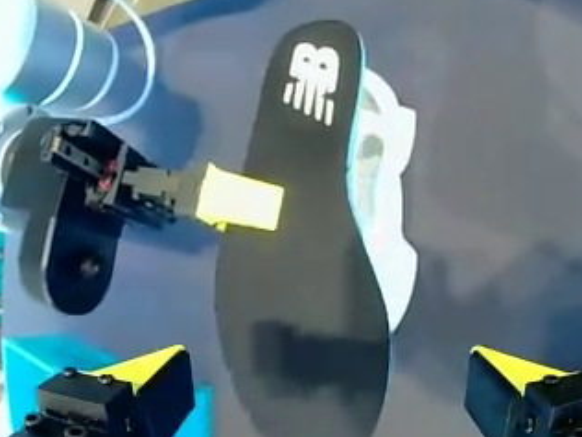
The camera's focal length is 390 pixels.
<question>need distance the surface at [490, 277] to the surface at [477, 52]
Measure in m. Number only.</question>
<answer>0.279</answer>
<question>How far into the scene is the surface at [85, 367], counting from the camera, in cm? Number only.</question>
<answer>48.2</answer>
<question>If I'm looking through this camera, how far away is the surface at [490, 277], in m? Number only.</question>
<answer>0.380</answer>
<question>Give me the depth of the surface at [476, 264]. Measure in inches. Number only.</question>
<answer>15.3</answer>
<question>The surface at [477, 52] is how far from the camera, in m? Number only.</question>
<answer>0.418</answer>
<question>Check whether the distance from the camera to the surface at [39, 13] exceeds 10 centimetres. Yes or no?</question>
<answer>yes</answer>
